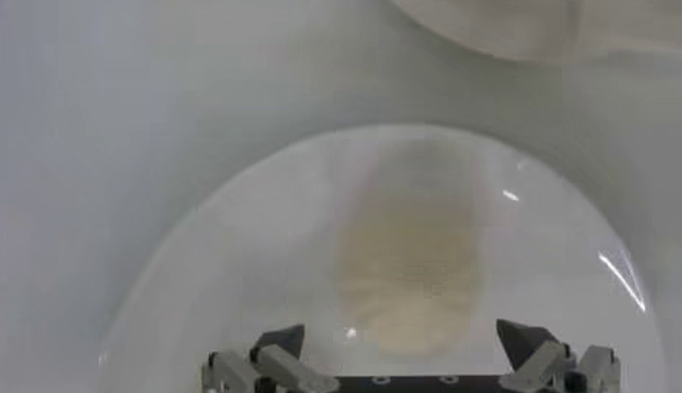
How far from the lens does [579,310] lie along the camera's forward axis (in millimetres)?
266

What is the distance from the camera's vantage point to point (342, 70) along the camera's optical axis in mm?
268

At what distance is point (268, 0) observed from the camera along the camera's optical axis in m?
0.265

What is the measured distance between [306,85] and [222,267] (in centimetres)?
10.8

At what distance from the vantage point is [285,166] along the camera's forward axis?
24.1 centimetres

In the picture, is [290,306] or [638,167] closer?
[290,306]

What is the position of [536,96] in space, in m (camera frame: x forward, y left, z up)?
(0.281, -0.120, 0.061)

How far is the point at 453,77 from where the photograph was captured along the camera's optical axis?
276mm

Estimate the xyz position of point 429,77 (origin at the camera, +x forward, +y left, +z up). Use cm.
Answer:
(27.4, -5.2, 6.9)

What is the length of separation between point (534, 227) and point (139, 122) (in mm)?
223

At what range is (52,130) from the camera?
251mm

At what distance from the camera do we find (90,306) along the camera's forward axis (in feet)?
0.814

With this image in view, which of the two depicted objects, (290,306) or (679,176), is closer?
(290,306)

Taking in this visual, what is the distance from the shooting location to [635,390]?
0.869ft

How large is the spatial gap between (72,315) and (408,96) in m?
0.212

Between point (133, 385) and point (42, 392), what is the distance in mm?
51

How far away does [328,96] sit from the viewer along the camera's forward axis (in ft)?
0.876

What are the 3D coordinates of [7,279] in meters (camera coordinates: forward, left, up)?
(0.245, 0.164, -0.041)

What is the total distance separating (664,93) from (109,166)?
0.334 m

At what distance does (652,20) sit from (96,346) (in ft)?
0.915
